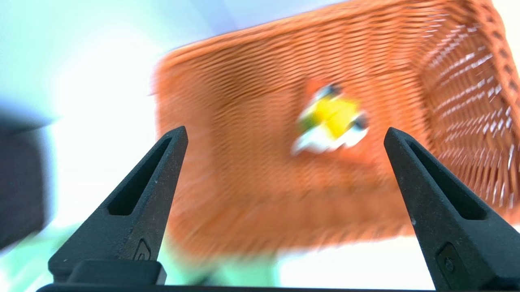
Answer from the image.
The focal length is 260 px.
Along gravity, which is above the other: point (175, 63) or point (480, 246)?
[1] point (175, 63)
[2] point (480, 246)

2

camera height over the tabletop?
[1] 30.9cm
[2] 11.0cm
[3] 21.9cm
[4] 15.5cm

1

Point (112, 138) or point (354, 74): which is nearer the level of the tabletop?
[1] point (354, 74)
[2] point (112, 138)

2

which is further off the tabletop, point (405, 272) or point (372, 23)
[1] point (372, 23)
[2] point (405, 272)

1

